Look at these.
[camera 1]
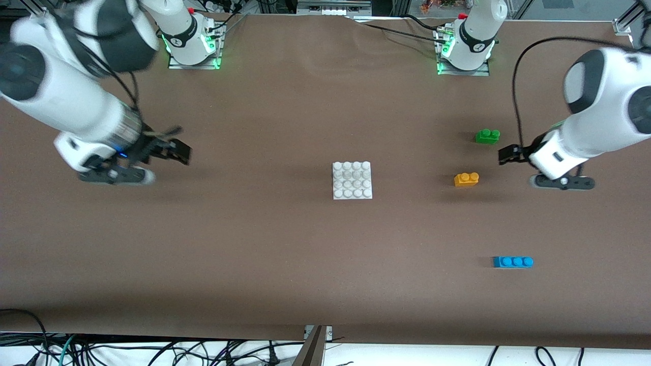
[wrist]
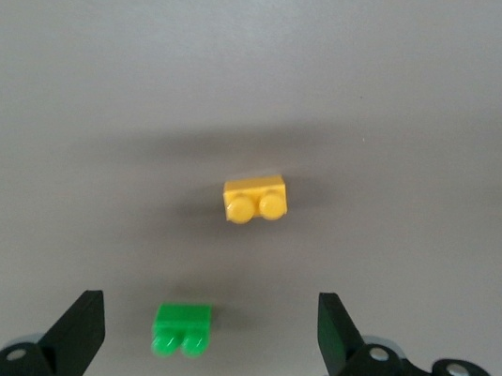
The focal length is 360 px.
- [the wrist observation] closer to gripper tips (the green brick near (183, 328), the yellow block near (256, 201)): The yellow block
